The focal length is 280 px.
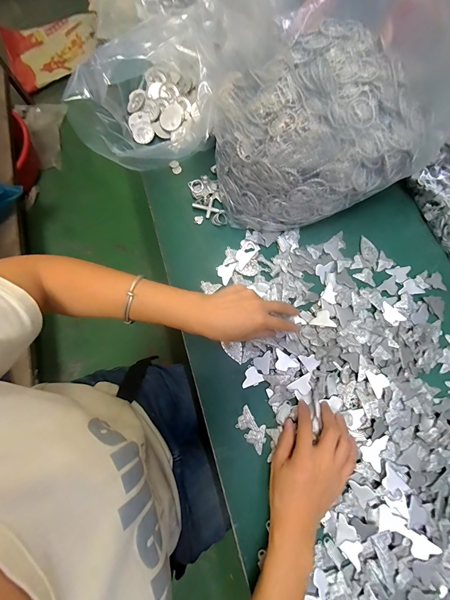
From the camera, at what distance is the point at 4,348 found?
0.773 ft

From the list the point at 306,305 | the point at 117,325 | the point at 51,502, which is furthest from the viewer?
the point at 117,325

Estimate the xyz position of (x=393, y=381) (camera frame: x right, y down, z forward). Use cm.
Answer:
(22.1, 10.7, 37.1)

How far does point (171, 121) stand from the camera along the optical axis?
0.482m

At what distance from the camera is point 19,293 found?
0.897 feet

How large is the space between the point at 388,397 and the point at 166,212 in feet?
1.387

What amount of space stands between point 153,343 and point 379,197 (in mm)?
997

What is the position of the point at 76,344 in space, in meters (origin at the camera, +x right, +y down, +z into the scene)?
(-0.609, 0.181, 1.158)

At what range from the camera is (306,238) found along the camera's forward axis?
0.447 metres

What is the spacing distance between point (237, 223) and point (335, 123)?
0.183 meters

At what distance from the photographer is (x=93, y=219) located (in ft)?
4.022

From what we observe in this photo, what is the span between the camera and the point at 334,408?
376 millimetres

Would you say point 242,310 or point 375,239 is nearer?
point 242,310

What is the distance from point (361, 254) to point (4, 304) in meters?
0.458

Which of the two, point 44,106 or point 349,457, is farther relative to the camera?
point 44,106

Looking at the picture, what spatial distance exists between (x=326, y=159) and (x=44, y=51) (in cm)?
172.3

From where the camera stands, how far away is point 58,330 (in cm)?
115.2

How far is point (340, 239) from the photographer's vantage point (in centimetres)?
44.6

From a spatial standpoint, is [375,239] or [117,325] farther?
[117,325]

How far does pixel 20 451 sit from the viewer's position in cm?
18.6

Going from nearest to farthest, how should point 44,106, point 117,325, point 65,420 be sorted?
point 65,420
point 117,325
point 44,106

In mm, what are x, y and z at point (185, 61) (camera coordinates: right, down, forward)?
(-63, -387, 458)

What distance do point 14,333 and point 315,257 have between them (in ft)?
1.273
